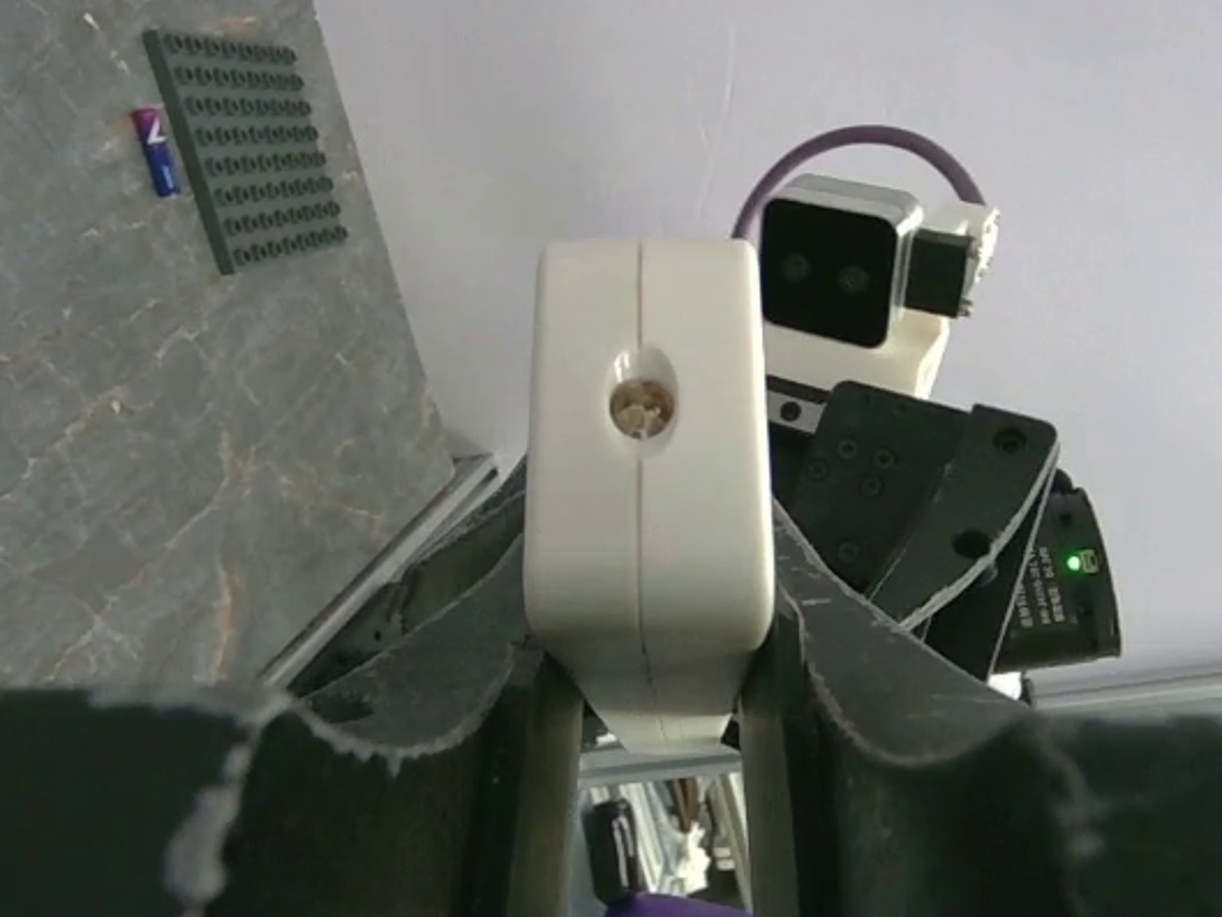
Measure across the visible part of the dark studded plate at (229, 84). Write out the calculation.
Actual span ≈ 12.4 cm
Edge pixels: (216, 37), (281, 256)
Apparent span = √((281 − 216)² + (256 − 37)²) = 228 px
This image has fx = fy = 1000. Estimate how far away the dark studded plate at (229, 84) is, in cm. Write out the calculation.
Depth = focal length × actual span / apparent span = 1000 × 12.4 / 228 = 54.4 cm
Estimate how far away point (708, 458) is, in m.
0.077
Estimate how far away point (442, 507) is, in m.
0.726
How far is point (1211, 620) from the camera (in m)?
0.788
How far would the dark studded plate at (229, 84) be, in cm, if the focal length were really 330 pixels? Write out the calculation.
Depth = focal length × actual span / apparent span = 330 × 12.4 / 228 = 17.9 cm
